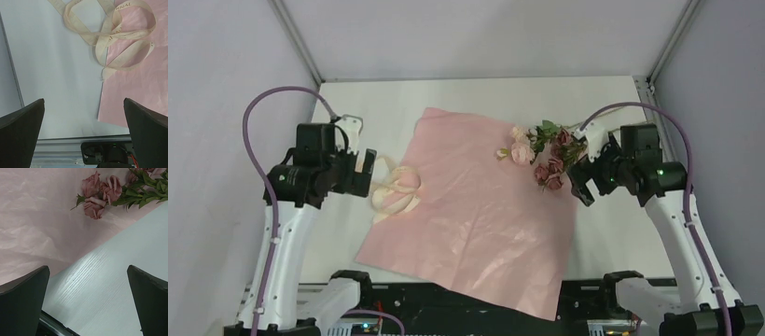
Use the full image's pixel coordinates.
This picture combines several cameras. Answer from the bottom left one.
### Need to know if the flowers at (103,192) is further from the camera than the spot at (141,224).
No

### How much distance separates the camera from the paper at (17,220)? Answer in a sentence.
It's about 30.6 cm away.

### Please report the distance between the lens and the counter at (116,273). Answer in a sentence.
I'd estimate 34.2 cm.

